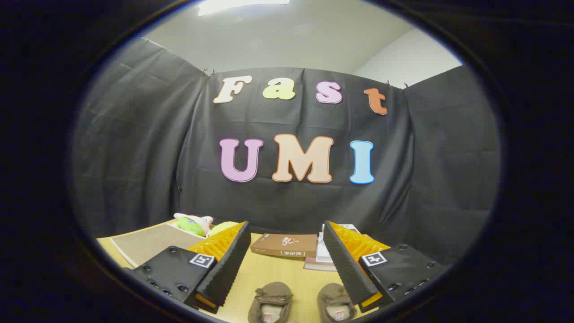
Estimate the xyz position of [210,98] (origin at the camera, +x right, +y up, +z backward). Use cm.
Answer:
(-68.1, 66.0, -97.6)

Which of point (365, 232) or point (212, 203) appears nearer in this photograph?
point (365, 232)

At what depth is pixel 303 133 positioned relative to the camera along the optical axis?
916 millimetres

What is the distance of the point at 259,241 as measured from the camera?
1.861ft

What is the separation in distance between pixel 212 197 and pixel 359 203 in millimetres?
989

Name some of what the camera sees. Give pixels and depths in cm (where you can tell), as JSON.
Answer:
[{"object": "table", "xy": [269, 273], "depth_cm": 37.2}, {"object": "grey-brown mat", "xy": [150, 244]}, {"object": "brown book", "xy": [284, 245], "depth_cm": 52.6}]

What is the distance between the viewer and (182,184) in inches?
34.32

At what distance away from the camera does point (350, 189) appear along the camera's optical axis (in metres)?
0.86

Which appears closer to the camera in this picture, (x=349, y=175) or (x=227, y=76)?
(x=349, y=175)

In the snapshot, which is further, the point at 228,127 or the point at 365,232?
the point at 228,127

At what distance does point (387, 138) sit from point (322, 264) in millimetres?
948

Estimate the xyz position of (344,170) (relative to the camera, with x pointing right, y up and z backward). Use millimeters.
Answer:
(333, -21, -872)

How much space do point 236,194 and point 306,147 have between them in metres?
0.58

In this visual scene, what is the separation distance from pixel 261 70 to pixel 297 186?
1.15 meters

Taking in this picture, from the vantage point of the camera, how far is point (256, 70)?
1.01 m

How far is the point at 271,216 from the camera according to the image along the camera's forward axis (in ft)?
2.91

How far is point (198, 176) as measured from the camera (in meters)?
0.92

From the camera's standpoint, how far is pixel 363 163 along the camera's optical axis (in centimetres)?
85.6
